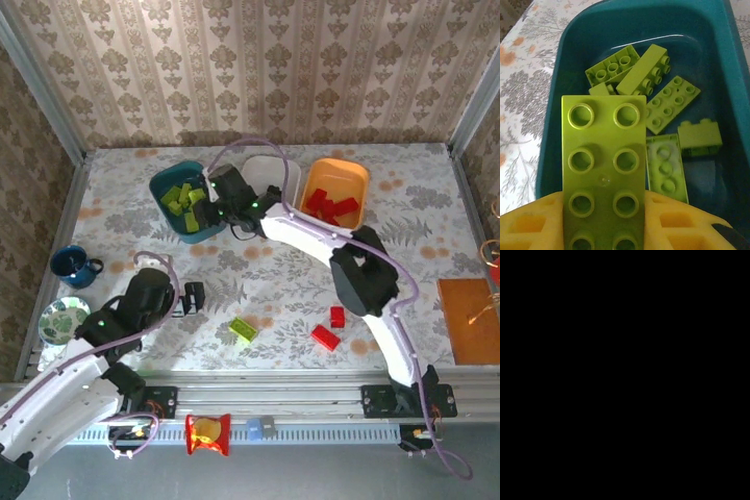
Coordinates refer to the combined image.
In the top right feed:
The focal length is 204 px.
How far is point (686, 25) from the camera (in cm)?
22.7
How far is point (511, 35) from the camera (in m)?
0.39
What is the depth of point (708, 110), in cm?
20.0
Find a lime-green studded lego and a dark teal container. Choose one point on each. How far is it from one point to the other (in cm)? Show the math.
Lime-green studded lego: at (603, 157), depth ≈ 7.5 cm
Dark teal container: at (549, 151), depth ≈ 18.3 cm
Offset in the image plane ≈ 4.8 cm
Depth offset = 18.3 - 7.5 = 10.8 cm
Straight-line distance = √(offset in the image plane² + depth offset²) = √(4.8² + 10.8²) = 11.8 cm
